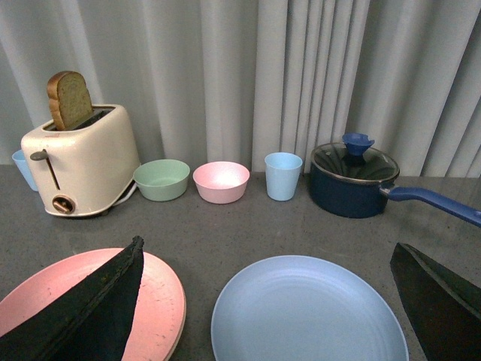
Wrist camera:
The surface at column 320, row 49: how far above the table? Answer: 27.9 centimetres
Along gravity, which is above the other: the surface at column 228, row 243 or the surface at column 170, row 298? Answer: the surface at column 170, row 298
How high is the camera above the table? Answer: 35.1 centimetres
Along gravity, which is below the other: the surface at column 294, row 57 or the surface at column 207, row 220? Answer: the surface at column 207, row 220
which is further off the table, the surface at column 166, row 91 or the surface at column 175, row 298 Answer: the surface at column 166, row 91
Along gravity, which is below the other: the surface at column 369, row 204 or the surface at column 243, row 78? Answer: the surface at column 369, row 204
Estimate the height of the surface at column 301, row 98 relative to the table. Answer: 18.3 centimetres
